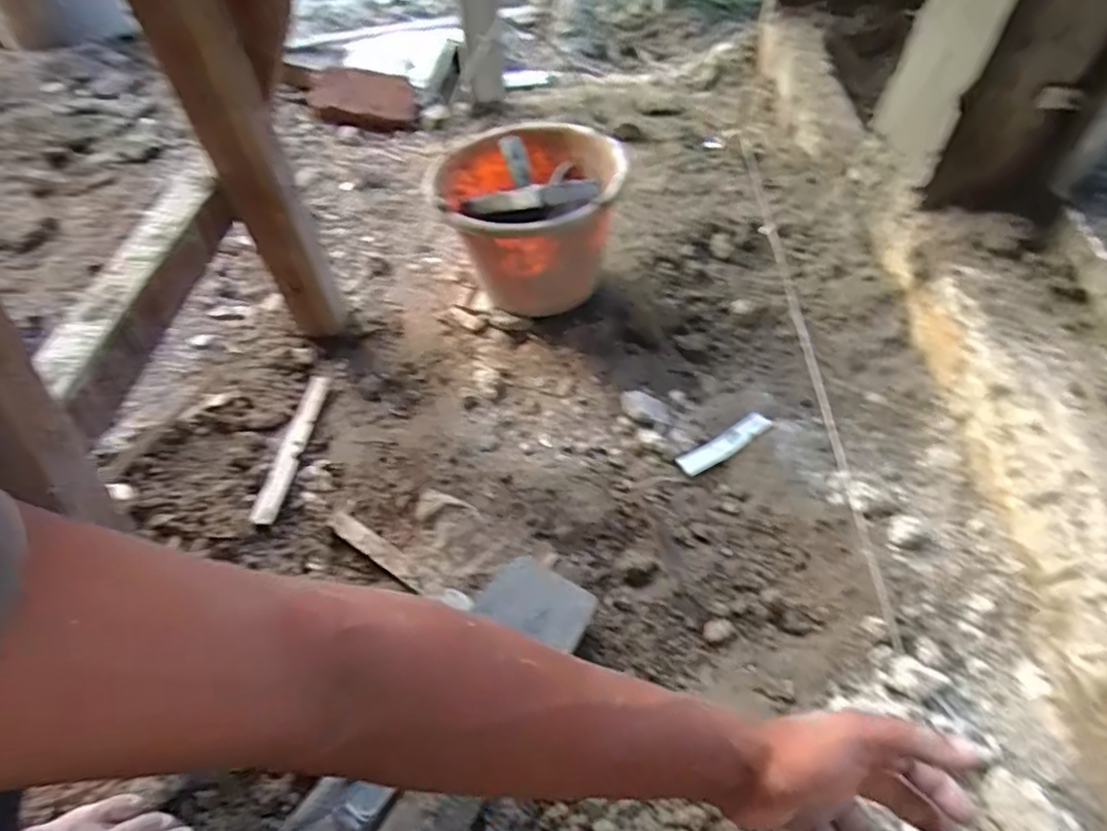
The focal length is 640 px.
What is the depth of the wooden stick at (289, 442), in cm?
71.9
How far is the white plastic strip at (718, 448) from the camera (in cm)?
71.1
